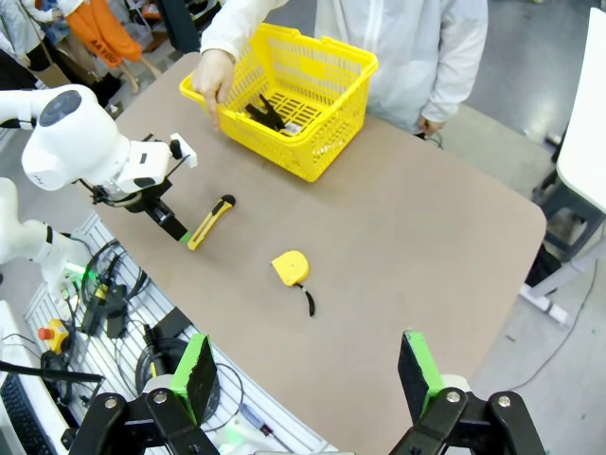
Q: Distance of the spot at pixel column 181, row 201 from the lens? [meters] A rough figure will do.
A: ~0.77 meters.
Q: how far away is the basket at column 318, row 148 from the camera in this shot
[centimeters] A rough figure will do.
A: ~62 centimeters.
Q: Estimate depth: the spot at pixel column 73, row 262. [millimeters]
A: ~862 millimeters.
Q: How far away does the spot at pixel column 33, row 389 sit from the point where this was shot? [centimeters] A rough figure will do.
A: ~73 centimeters.
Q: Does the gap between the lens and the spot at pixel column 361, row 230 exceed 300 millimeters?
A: Yes.
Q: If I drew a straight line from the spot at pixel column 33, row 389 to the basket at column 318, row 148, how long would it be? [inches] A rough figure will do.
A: ~41 inches.
